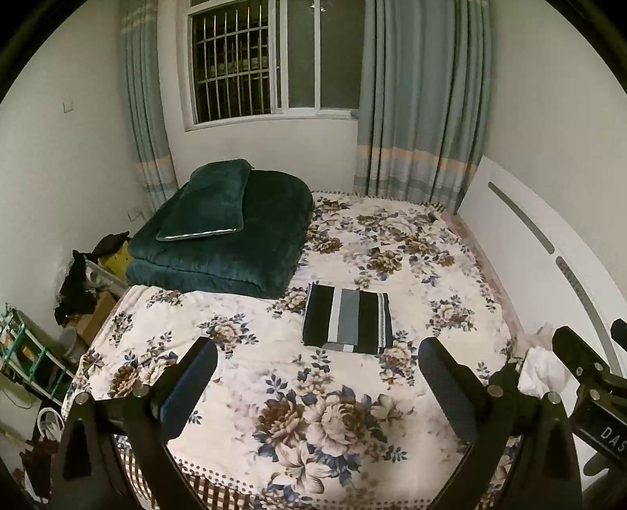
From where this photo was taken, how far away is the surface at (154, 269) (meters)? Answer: About 0.915 meters.
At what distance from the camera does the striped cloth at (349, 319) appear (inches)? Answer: Roughly 30.0 inches from the viewpoint.
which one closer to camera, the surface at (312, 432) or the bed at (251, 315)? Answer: The surface at (312, 432) is closest.
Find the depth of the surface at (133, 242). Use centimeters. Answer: The depth is 94.9 centimeters.
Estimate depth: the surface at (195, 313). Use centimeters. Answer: 81.7 centimeters or so.
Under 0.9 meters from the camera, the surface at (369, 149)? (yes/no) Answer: No
